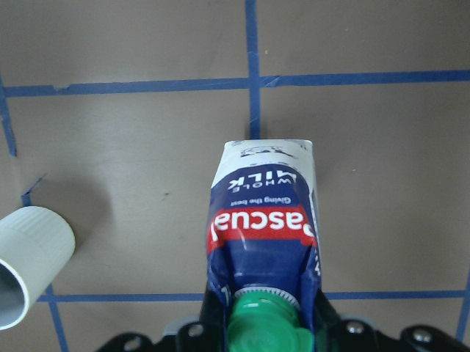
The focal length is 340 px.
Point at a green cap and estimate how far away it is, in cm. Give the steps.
Position in the image: (263, 320)
Edge pixels: (228, 321), (298, 321)
Size in pixels = 298 - 228 = 70 px
True size: about 2.7 cm
Distance = focal length * true size / size in pixels = 340 * 2.7 / 70 = 13.1 cm
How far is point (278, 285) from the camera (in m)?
0.137
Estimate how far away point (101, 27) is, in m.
0.305
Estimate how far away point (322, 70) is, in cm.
31.0
